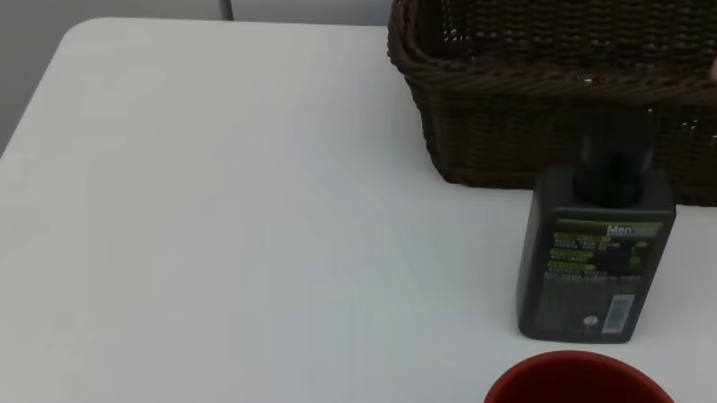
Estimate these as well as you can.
with the bottle as reference, is the dark brown basket located at (507, 48) up or down in the image
Answer: up
Is a finger opening of 50 millimetres wide enough for the bottle? Return a boolean.
Answer: false
Which side of the image should the bottle move toward to become horizontally centred?
Answer: left
Quick one: is the bottle farther from the lens than the dark brown basket located at (507, 48), or closer?
Answer: closer
In which direction, left or right, would the dark brown basket located at (507, 48) need to slide to be horizontally centred in this wrist-camera image?
Answer: left
